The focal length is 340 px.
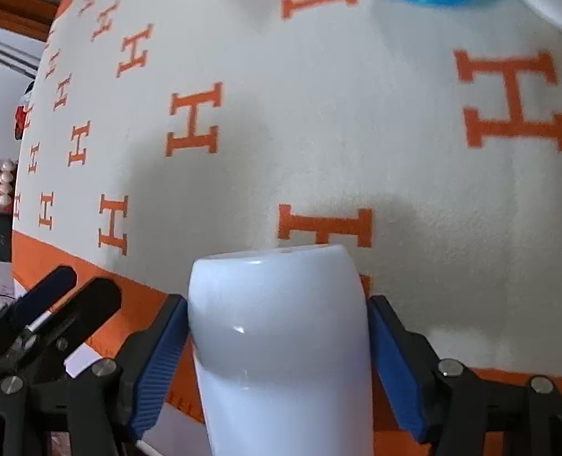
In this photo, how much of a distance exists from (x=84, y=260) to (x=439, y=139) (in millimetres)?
283

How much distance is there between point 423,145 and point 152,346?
12.0 cm

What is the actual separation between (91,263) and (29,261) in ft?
0.679

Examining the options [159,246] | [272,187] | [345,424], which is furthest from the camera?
[159,246]

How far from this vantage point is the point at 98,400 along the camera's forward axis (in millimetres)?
64

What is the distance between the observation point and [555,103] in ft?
0.303

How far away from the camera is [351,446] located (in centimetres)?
9.7

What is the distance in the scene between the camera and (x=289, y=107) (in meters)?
0.157

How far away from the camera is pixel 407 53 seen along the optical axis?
126 millimetres

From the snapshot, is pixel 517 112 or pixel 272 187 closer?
pixel 517 112

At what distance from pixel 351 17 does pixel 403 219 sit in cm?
10.0

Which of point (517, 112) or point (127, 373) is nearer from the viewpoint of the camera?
point (127, 373)

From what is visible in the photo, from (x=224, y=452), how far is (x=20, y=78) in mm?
1603

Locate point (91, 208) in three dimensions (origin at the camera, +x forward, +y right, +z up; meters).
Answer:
(0.257, -0.163, 0.015)

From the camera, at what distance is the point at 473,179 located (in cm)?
11.2

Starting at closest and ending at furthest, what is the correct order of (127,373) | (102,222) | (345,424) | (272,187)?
(127,373)
(345,424)
(272,187)
(102,222)

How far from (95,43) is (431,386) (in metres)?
0.407

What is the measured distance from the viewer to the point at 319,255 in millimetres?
103

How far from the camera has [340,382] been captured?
96 mm

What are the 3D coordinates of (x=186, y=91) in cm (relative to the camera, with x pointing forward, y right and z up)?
(19.7, -6.0, 8.7)

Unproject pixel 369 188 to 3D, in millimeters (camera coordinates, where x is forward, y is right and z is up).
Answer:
(135, 37, 16)

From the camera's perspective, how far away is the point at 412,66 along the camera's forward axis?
0.408 feet

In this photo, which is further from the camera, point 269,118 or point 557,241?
point 269,118
